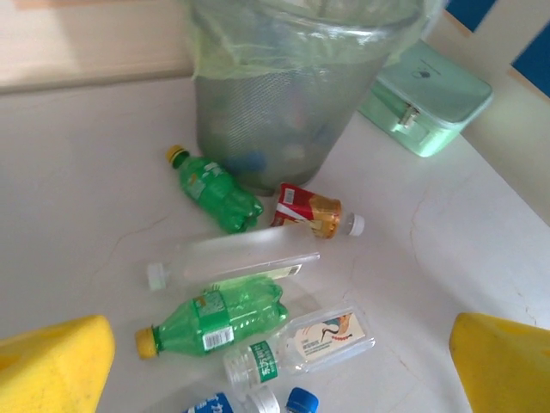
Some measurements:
Operator: To get closer to the white cap at (157, 273), which way should the gripper slide sideways in the camera's view, right or left?
Robot: left
Operator: If the photo were rotated 90 degrees clockwise, which would be further left: the bottle at (207, 184) or the white cap at (157, 273)?
Robot: the white cap
Operator: Turn the image a quarter turn anticlockwise: which of the white cap at (157, 273) or the bottle at (207, 184) is then nearer the left-hand edge?
Robot: the bottle
